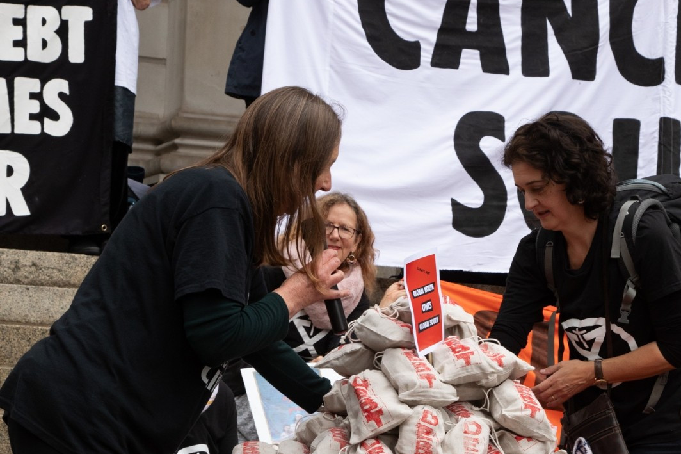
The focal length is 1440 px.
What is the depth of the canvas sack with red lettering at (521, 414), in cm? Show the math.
Edges: (507, 379), (544, 441)
Actual size ≈ 19.0 cm
Apparent size = √((544 - 507)² + (441 - 379)²) = 72 px
Depth = focal length × actual size / apparent size = 1440 × 19.0 / 72 = 380.0 cm
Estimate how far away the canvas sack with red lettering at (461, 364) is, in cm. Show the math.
Edges: (450, 336), (479, 383)
Actual size ≈ 14.2 cm
Apparent size = √((479 - 450)² + (383 - 336)²) = 55 px
Depth = focal length × actual size / apparent size = 1440 × 14.2 / 55 = 371.8 cm
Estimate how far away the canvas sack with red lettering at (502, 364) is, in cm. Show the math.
Edges: (478, 343), (532, 369)
Actual size ≈ 15.6 cm
Apparent size = √((532 - 478)² + (369 - 343)²) = 60 px
Depth = focal length × actual size / apparent size = 1440 × 15.6 / 60 = 374.4 cm
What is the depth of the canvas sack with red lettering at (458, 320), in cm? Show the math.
Edges: (444, 303), (476, 342)
Actual size ≈ 13.3 cm
Apparent size = √((476 - 444)² + (342 - 303)²) = 50 px
Depth = focal length × actual size / apparent size = 1440 × 13.3 / 50 = 383.0 cm
